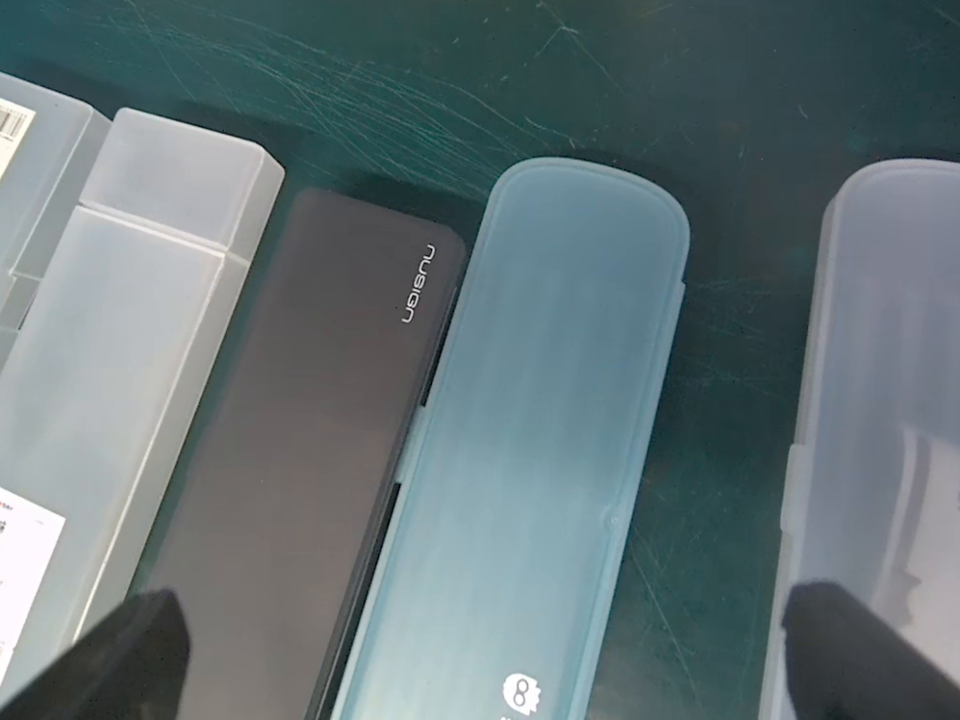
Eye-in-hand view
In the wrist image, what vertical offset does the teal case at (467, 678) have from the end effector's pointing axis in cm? 11.1 cm down
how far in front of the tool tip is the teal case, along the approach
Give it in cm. 6.8 cm
